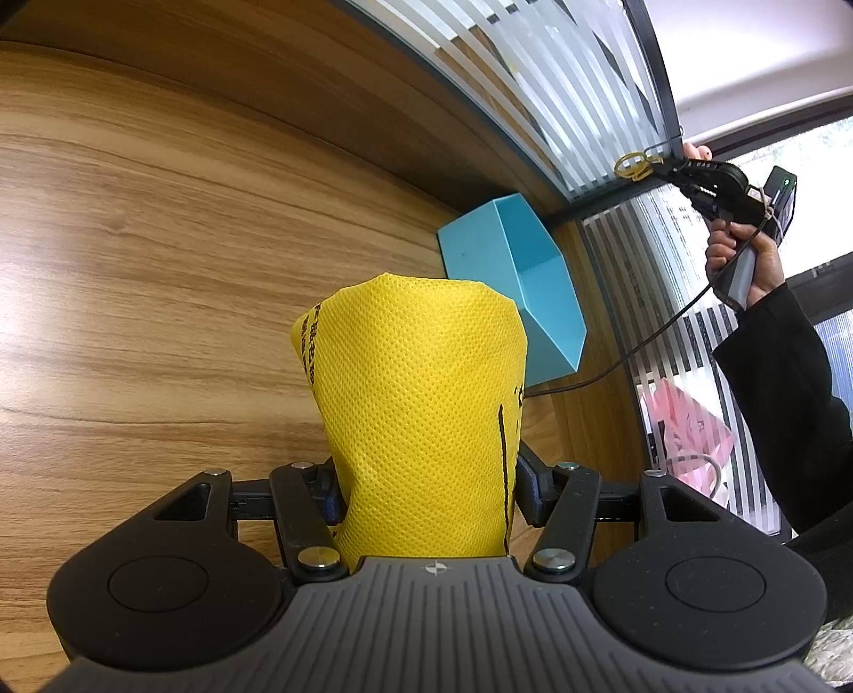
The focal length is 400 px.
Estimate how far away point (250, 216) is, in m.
0.279
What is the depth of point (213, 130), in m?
0.263
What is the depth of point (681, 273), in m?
0.531
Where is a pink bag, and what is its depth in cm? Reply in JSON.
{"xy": [694, 434], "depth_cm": 50.9}
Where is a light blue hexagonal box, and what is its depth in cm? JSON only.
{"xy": [501, 246], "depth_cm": 43.6}
